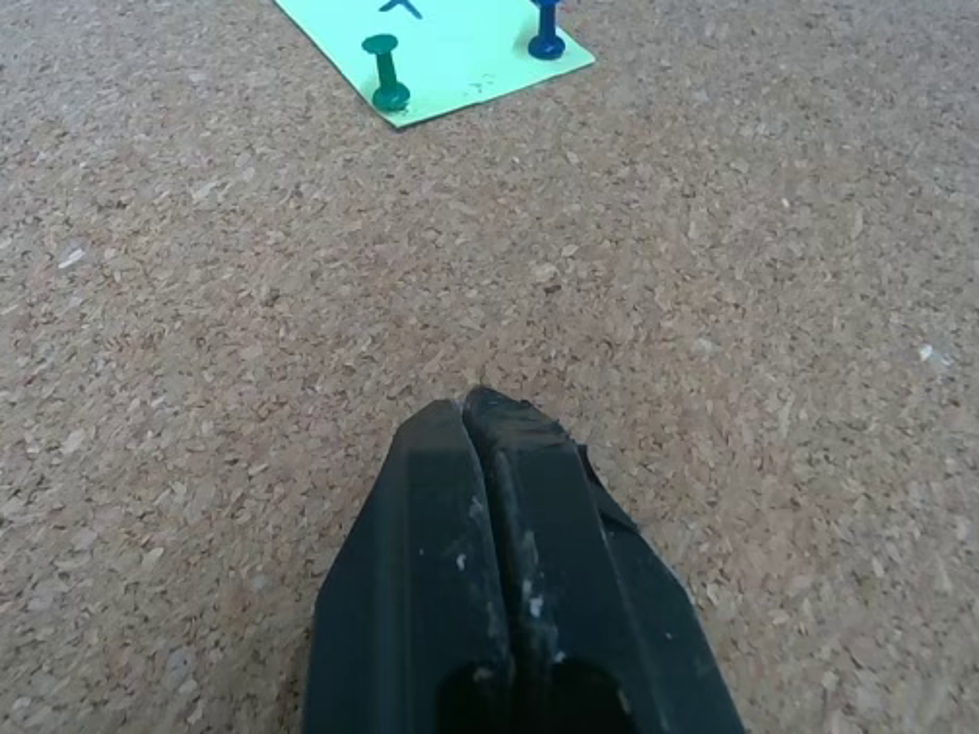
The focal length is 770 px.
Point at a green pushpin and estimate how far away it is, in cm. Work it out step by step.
Position in the image: (389, 100)
Opposite edges: (381, 36), (392, 111)
Span in pixels = √((392 − 381)² + (111 − 36)²) = 76 px
Actual span ≈ 1.4 cm
Depth = focal length × actual span / span in pixels = 770 × 1.4 / 76 = 14.2 cm
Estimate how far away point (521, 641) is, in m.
0.058
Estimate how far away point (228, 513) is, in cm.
10.0
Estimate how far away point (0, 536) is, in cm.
9.9
